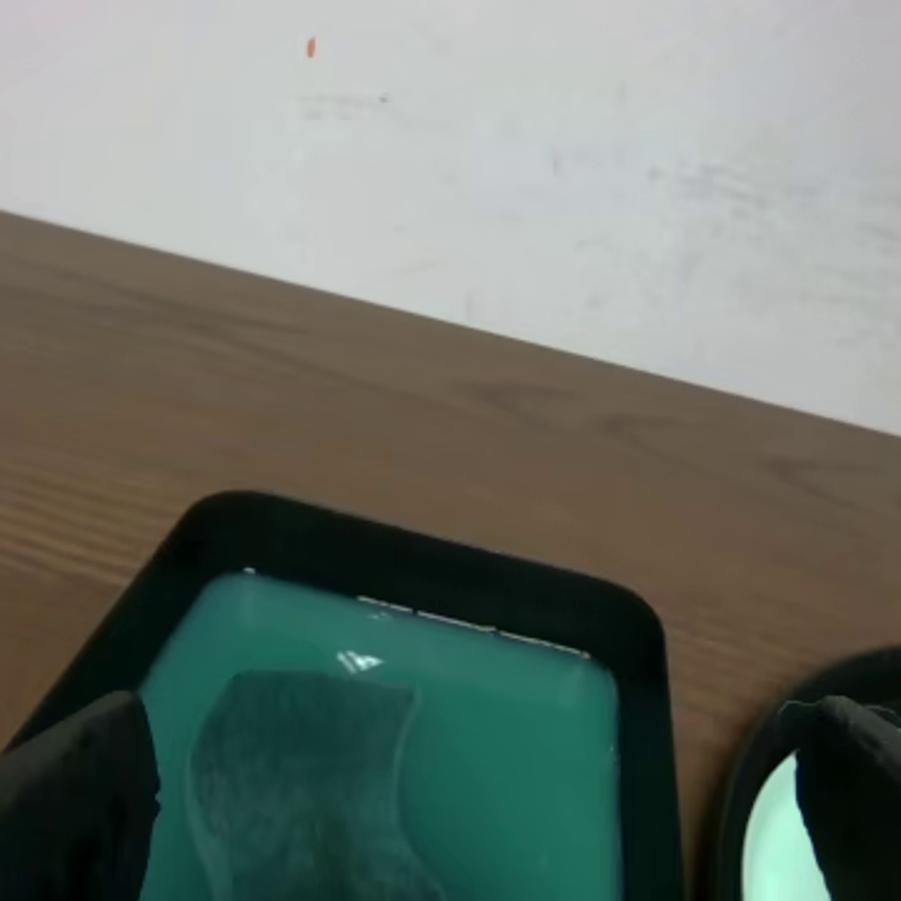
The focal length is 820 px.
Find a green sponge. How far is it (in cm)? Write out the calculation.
Location: (299, 742)
Endpoints: (188, 785), (396, 785)
Apparent span = 396 - 188 = 208 px
Real span: about 6.1 cm
Distance from the camera = focal length * real span / apparent span = 820 * 6.1 / 208 = 24.0 cm
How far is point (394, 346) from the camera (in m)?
0.548
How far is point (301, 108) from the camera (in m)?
0.518
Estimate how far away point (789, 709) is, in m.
0.318
